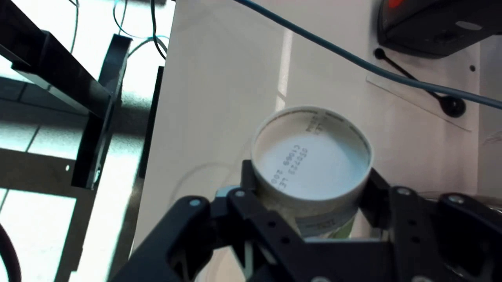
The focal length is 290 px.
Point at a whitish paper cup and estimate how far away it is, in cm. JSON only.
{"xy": [312, 151], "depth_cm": 14.8}
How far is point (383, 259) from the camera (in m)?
0.088
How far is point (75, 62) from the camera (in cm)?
74.6
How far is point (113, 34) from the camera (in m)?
1.212
